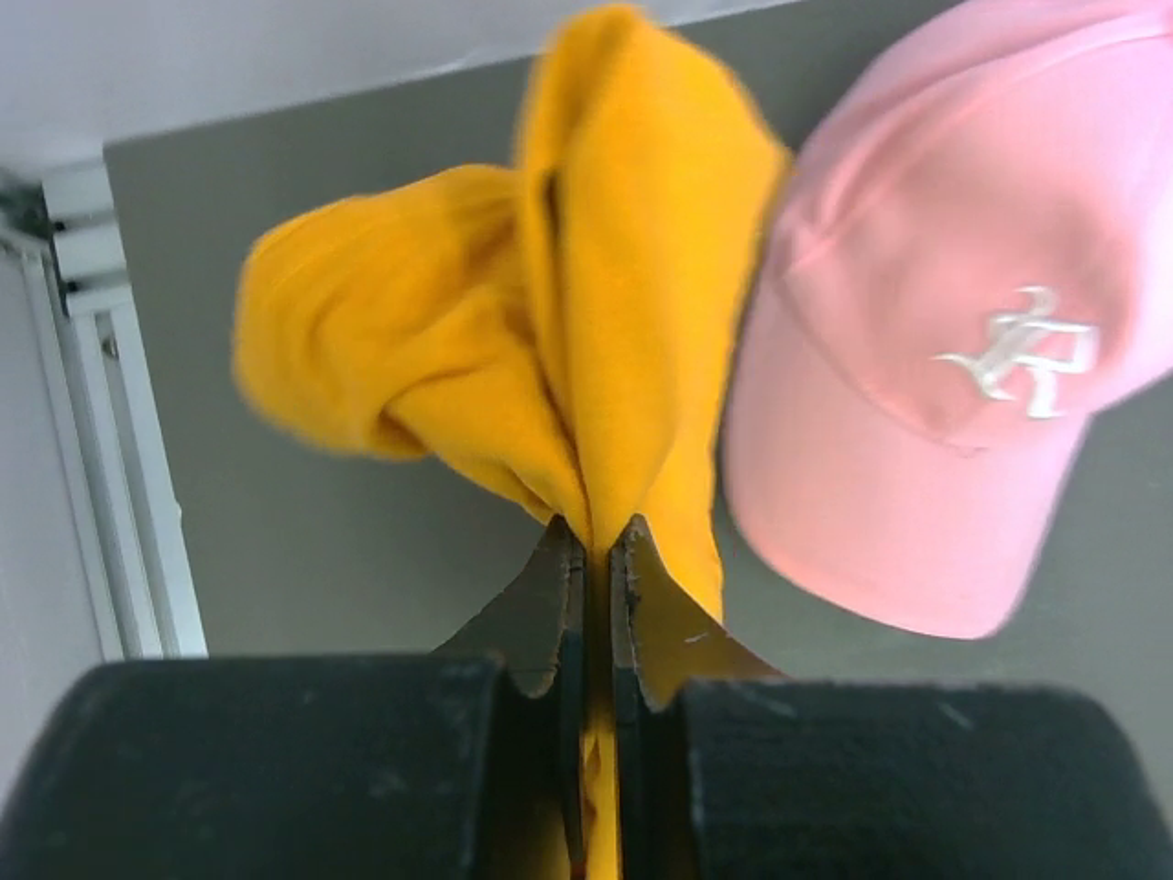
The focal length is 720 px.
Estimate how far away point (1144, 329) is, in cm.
22.9
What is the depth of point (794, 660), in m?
0.327
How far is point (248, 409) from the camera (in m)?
0.327
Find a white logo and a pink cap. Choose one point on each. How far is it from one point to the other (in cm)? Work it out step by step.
White logo: at (1016, 330), depth ~ 24.8 cm
Pink cap: at (963, 294), depth ~ 25.7 cm
Gap in the image plane ~ 2.0 cm
Depth gap = 25.7 - 24.8 = 0.9 cm
Distance = sqrt(gap in the image plane**2 + depth gap**2) = sqrt(2.0**2 + 0.9**2) = 2.2 cm
